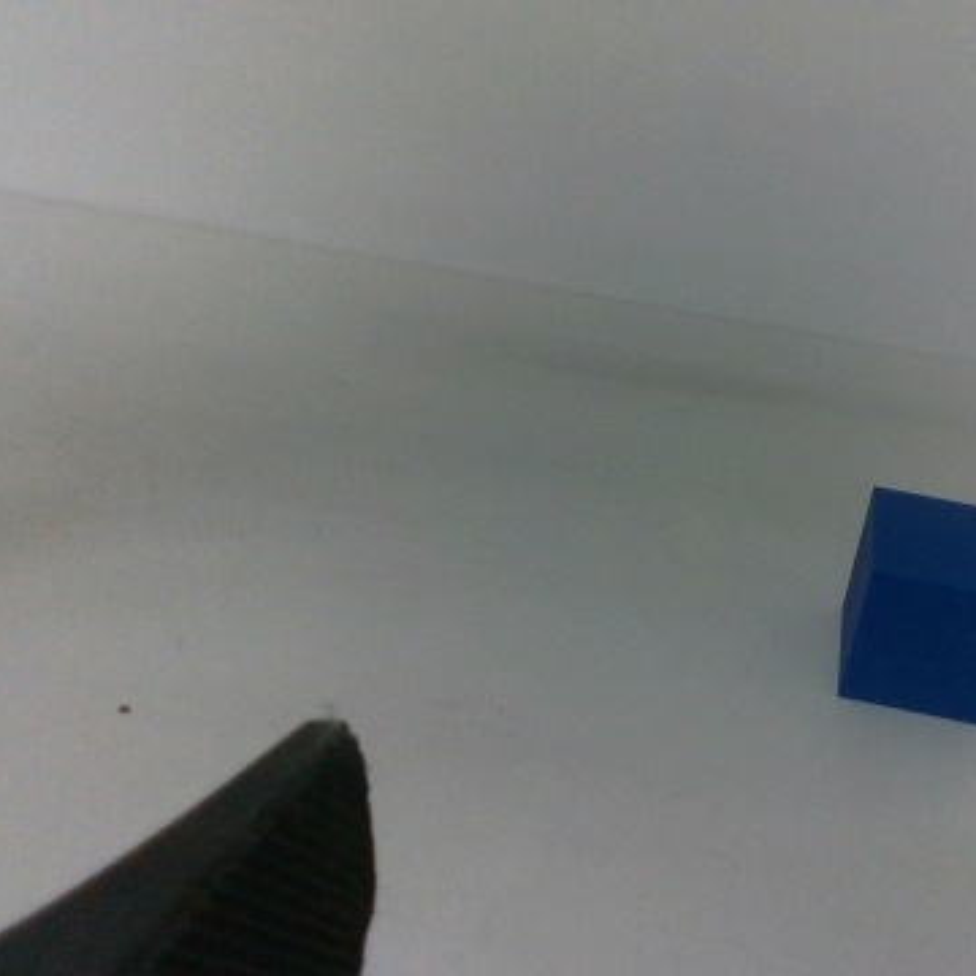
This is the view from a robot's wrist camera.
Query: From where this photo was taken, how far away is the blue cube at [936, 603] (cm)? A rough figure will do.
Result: 36 cm
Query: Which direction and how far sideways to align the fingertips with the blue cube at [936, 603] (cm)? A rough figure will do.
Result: 7 cm right
